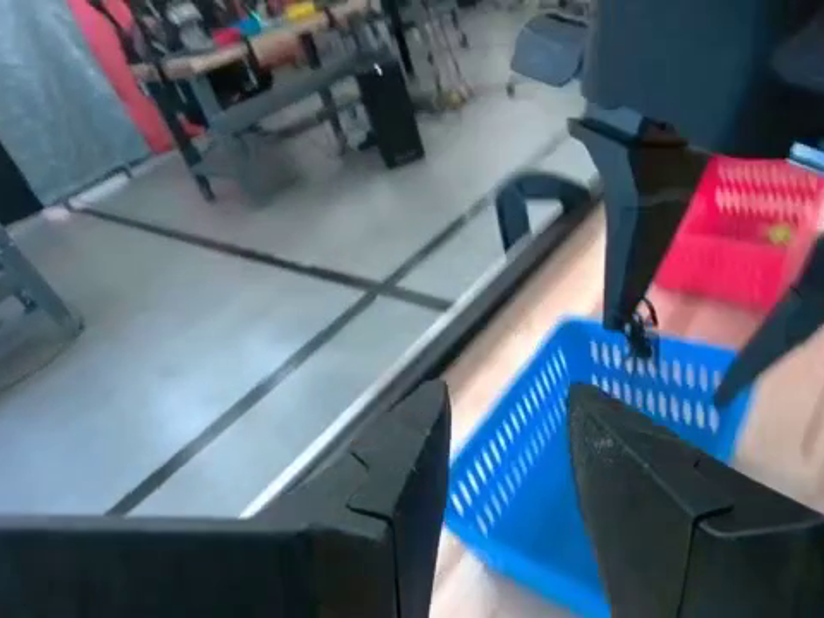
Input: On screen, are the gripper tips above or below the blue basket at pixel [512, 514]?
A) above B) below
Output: A)
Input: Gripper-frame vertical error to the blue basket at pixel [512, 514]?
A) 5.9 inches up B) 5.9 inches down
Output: B)
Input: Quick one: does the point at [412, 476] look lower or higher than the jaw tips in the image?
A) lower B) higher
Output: A)
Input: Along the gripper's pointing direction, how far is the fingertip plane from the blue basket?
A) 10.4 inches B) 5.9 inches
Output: B)
